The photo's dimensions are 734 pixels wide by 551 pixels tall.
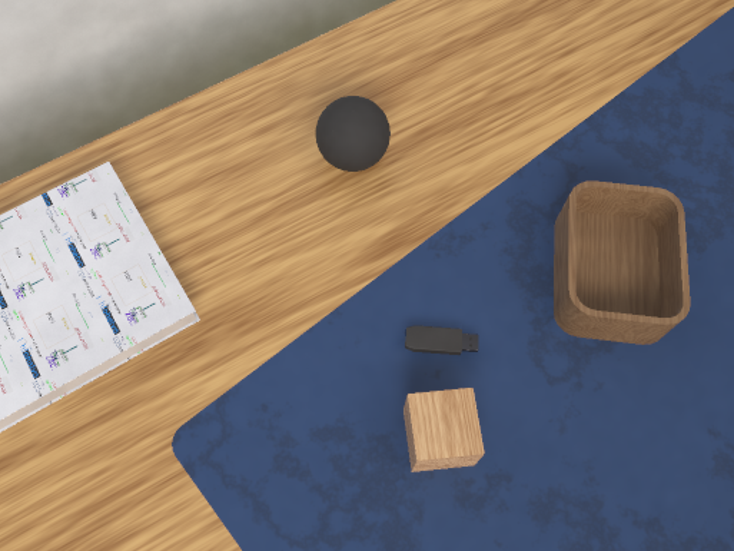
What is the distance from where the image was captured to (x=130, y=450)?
513mm

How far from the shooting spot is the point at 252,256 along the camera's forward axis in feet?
1.880

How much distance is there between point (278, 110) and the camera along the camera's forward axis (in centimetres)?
62.7

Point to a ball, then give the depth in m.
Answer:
(352, 133), 0.556 m

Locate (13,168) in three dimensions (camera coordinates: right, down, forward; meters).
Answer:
(-0.412, -0.125, 0.871)

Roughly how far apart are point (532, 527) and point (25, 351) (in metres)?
0.362

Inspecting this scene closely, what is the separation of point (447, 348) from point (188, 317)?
7.30 inches

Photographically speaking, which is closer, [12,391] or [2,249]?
[12,391]

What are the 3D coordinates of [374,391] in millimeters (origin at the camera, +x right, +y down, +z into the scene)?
(5, 81, 534)

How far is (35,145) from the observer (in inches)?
33.84

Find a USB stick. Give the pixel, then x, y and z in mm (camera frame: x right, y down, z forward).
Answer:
(439, 339), at (52, 46, 542)

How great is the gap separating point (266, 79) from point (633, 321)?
0.351 metres

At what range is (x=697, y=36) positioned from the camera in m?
0.666

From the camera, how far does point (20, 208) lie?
1.847 feet

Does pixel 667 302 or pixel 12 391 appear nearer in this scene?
pixel 12 391

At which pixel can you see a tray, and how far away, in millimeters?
(620, 264), 574 millimeters

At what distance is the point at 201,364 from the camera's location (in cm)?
53.9

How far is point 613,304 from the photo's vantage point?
1.841 feet

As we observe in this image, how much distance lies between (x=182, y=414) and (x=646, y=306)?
1.118 ft

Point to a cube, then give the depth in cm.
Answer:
[442, 430], 48.1 cm
